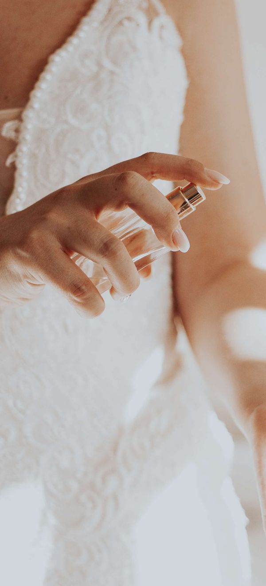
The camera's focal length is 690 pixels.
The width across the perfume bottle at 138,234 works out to 4 centimetres.
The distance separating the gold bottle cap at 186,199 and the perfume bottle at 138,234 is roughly 5 centimetres.
